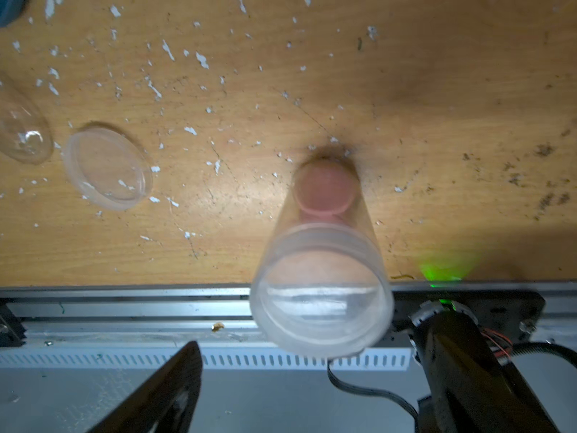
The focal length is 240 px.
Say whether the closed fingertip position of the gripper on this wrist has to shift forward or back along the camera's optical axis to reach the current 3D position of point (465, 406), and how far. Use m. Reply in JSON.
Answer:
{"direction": "back", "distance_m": 0.021}

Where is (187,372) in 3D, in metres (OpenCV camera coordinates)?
(-0.036, 0.053, 0.092)

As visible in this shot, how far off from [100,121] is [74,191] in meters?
0.077

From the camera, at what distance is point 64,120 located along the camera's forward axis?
0.217m

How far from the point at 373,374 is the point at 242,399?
0.191 metres

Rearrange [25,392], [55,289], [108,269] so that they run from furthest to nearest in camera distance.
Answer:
[25,392] > [55,289] > [108,269]

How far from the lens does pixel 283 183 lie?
0.214 m

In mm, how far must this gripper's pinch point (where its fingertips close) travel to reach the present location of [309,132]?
149

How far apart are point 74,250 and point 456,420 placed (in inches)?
13.78

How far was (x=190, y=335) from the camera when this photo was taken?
0.309 meters

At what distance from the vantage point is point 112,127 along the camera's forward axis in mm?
214

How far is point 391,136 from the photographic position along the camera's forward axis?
0.184 m

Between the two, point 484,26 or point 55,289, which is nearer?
point 484,26

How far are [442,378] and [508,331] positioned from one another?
0.517ft

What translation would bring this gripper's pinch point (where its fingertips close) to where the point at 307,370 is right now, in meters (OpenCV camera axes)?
(0.017, 0.139, 0.223)

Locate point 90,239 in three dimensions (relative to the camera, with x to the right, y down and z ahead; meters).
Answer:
(-0.201, 0.022, 0.271)

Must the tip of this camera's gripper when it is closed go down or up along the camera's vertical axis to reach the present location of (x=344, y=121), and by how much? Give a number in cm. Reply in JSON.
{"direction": "up", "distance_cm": 11.9}

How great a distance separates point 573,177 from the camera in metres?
0.175

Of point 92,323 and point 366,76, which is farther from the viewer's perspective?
point 92,323

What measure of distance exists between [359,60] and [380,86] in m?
0.023

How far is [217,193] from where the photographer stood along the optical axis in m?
0.227

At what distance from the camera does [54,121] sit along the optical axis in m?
0.219

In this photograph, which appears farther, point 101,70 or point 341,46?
point 101,70

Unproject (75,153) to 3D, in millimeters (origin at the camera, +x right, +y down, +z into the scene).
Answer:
(-182, -51, 229)

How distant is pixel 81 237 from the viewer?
0.272m

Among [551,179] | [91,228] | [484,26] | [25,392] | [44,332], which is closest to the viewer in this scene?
[484,26]
